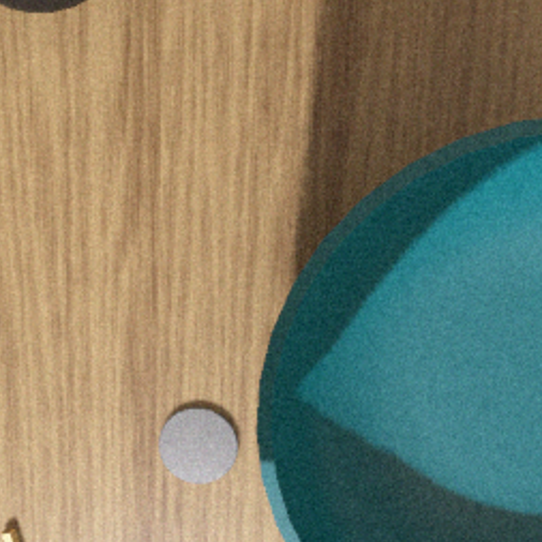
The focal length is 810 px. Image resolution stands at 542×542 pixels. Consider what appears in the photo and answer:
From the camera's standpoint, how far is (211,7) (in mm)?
189

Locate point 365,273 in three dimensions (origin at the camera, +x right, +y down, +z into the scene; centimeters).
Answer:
(2.1, 0.1, 18.0)

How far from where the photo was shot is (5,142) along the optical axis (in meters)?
0.20

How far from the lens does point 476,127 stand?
18.9cm

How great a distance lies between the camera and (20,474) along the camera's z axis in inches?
8.05

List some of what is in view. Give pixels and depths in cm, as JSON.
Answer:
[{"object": "coin", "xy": [198, 444], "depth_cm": 19.9}]

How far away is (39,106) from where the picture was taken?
0.19 meters

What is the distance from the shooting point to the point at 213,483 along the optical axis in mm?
202

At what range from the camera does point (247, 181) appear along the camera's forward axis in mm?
193

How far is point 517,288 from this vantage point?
0.19m

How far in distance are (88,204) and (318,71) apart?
0.202ft

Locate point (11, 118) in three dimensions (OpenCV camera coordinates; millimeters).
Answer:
(-61, -35, 194)
